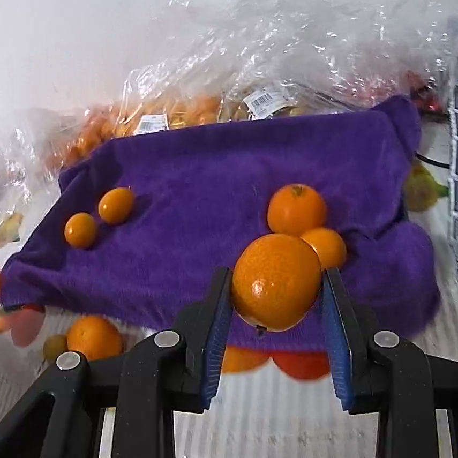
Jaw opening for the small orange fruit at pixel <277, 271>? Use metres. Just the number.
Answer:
0.030
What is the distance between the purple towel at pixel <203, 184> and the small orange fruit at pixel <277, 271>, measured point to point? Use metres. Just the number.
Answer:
0.226
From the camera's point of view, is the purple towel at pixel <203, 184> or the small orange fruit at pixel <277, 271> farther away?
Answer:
purple towel
